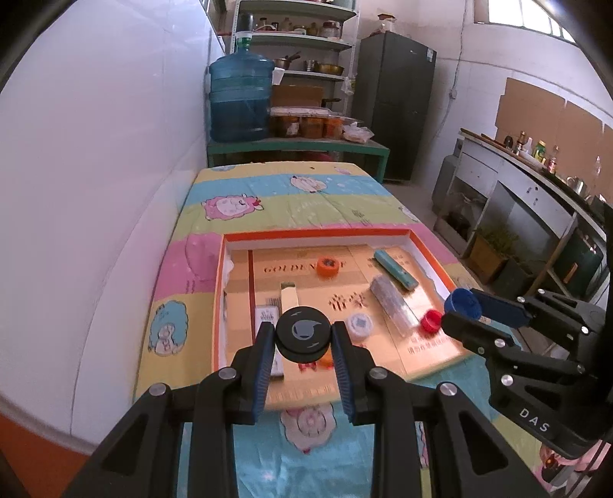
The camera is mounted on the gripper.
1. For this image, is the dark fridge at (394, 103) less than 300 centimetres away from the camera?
Yep.
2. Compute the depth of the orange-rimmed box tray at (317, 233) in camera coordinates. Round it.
34 centimetres.
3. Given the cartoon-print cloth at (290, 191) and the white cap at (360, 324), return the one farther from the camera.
The cartoon-print cloth.
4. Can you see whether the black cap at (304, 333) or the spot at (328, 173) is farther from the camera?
The spot at (328, 173).
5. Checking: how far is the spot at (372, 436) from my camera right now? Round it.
16 centimetres.
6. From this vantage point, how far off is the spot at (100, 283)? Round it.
16 centimetres.
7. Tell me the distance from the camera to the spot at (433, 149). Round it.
183 centimetres.
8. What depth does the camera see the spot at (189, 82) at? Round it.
43 centimetres.
